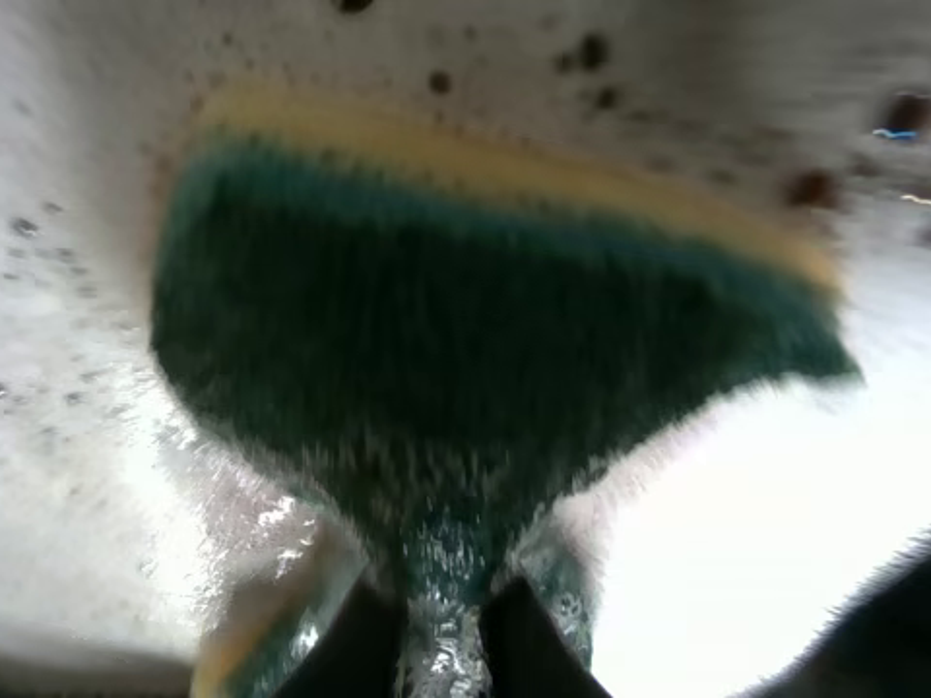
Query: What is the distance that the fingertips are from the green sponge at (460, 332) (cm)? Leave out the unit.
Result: 4.5
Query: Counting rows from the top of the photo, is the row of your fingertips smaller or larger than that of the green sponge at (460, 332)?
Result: larger
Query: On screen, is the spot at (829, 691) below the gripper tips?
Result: yes
